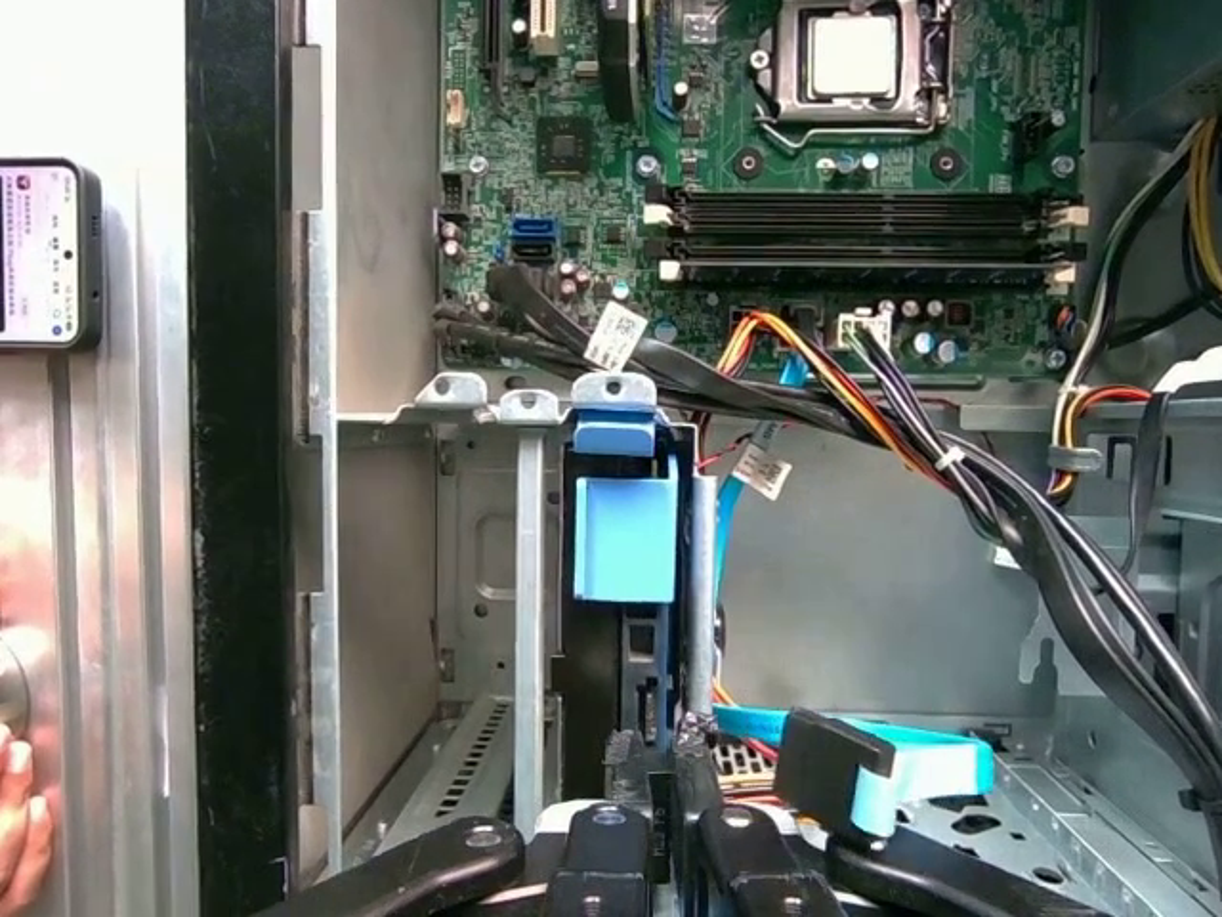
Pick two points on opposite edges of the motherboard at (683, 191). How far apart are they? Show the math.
True size ≈ 24.1 cm
Endpoints: (442, 191), (1077, 191)
Size in the image = 1077 − 442 = 635 px
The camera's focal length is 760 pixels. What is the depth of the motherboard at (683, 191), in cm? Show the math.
Distance = focal length × true size ÷ size in the image = 760 × 24.1 ÷ 635 = 28.8 cm
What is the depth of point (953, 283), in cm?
28.2
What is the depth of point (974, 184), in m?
0.285
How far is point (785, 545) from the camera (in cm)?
31.5
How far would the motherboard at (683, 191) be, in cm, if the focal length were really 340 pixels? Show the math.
Distance = focal length × true size ÷ size in the image = 340 × 24.1 ÷ 635 = 12.9 cm
